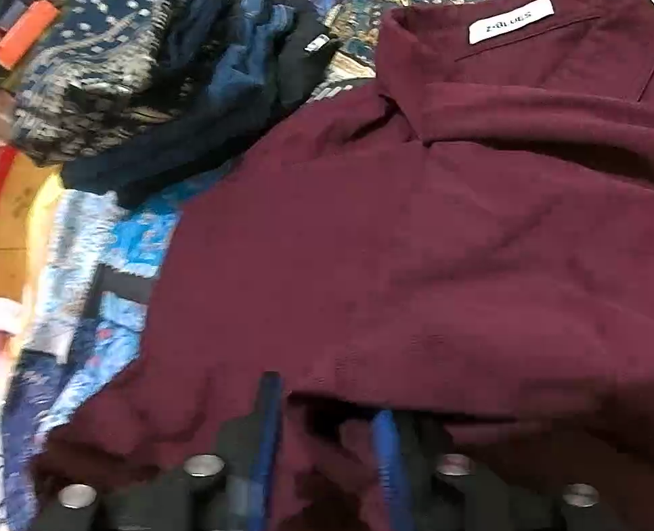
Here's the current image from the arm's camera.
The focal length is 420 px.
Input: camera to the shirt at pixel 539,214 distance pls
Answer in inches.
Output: 5.4 inches
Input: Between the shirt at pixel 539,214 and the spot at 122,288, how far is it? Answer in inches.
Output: 15.0 inches
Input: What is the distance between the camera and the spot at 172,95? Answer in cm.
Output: 27.6 centimetres
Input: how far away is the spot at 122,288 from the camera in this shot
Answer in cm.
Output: 38.7 centimetres
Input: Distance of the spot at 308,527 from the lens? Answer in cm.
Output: 12.0 centimetres
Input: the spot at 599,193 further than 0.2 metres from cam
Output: no
